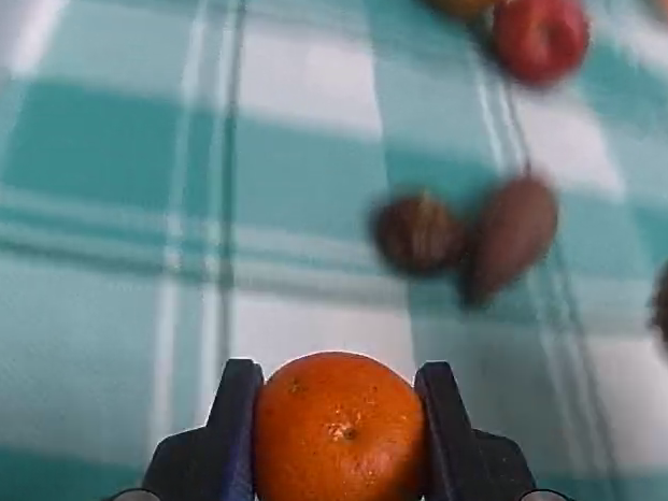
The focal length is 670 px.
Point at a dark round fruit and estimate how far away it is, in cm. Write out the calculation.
Position in the image: (415, 233)
Opposite edges: (371, 234), (464, 234)
Size in pixels = 464 − 371 = 93 px
Real size ≈ 4.2 cm
Distance from the camera = focal length × real size ÷ size in pixels = 670 × 4.2 ÷ 93 = 30.3 cm
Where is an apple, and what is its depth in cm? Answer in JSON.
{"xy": [542, 34], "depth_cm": 40.3}
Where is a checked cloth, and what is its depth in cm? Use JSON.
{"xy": [171, 167], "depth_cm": 29.2}
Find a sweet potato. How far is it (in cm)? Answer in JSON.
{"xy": [512, 237], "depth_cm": 29.6}
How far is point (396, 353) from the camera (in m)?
0.272
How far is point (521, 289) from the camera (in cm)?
31.7
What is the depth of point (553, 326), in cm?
31.0
